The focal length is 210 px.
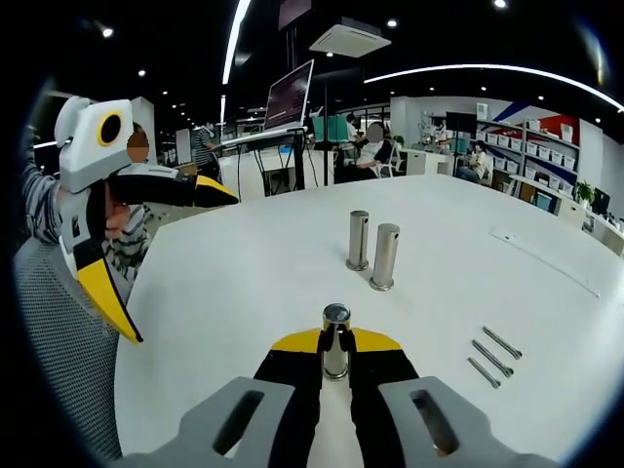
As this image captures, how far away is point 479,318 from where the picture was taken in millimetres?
145

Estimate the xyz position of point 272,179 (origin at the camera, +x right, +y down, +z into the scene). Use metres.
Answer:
(-0.636, -0.709, 2.384)

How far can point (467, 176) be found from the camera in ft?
9.775

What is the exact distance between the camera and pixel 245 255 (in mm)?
260

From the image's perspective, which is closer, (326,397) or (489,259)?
(326,397)

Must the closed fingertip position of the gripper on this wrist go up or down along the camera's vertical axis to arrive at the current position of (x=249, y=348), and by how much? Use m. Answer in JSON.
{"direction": "down", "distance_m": 0.024}

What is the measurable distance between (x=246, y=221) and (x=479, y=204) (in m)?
0.606

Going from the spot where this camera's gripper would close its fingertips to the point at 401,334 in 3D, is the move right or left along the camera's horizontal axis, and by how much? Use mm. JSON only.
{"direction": "right", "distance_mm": 58}

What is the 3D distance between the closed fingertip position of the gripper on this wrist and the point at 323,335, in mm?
28

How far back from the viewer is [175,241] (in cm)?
30.3

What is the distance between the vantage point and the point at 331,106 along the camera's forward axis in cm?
168.2

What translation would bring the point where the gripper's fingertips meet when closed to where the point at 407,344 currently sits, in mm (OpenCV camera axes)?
(60, 21, 11)

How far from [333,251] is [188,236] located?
268 mm

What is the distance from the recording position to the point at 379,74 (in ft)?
12.053

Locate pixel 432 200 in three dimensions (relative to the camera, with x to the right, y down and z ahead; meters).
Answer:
(0.277, -0.098, 0.477)

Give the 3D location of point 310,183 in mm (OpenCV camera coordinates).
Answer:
(-151, -571, 2110)

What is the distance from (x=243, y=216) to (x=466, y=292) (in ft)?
1.292

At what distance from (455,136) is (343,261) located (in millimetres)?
4062

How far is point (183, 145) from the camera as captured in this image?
3938mm

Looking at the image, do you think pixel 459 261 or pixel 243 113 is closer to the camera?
pixel 459 261

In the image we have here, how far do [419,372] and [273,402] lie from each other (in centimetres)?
11.6

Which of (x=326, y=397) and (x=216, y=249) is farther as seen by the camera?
(x=216, y=249)

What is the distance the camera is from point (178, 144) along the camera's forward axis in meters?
3.850

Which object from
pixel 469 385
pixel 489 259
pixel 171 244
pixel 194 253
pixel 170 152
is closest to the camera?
pixel 469 385

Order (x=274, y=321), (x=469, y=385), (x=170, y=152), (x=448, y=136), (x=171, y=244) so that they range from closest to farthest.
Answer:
(x=469, y=385)
(x=274, y=321)
(x=171, y=244)
(x=448, y=136)
(x=170, y=152)

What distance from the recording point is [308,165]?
2.042m

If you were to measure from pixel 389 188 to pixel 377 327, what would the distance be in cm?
48.9
